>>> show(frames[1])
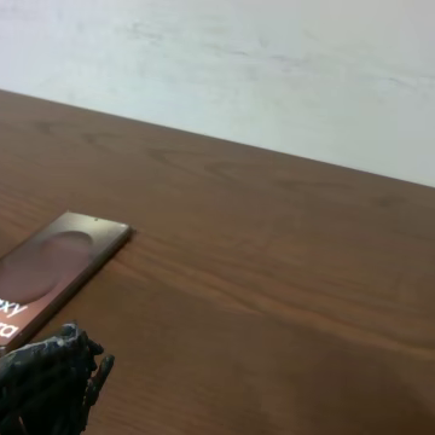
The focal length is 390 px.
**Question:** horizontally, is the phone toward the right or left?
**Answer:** Left.

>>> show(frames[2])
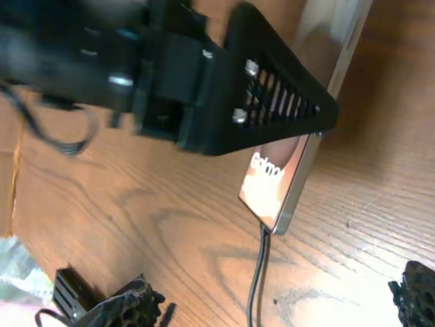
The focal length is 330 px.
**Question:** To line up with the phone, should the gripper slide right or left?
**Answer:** Right.

